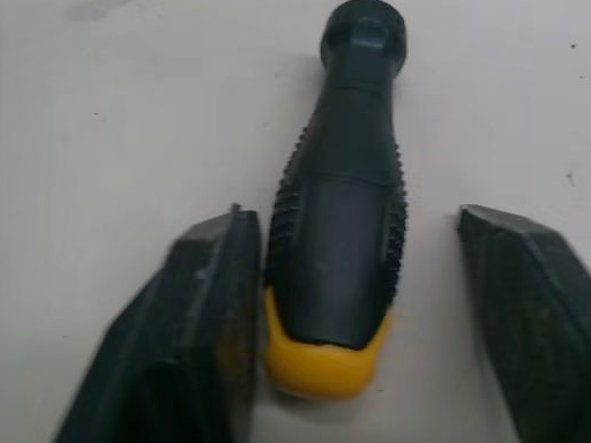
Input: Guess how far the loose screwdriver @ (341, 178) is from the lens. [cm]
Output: 8.2 centimeters.
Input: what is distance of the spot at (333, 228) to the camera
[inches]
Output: 3.1 inches.
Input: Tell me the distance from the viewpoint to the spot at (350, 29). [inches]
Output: 4.2 inches.
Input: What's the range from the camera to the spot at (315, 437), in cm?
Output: 7.9 centimeters.
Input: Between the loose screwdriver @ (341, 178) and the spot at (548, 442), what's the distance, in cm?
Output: 5.2 centimeters.
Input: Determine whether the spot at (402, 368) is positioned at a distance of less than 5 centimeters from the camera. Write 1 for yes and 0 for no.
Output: 0
